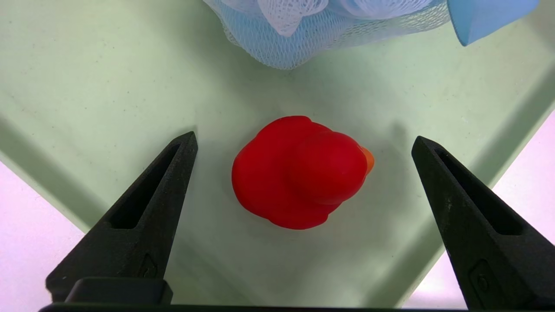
Q: To grasp the red rubber duck at pixel 299,171, what opening width is needed? A rough figure will do.
A: 5 cm
Q: Estimate how far from the lens the red rubber duck at pixel 299,171 is. A rough figure will do.
A: 10 cm
Q: Give the depth of the green tray at pixel 86,86 relative to the camera. A rough figure will do.
A: 12 cm
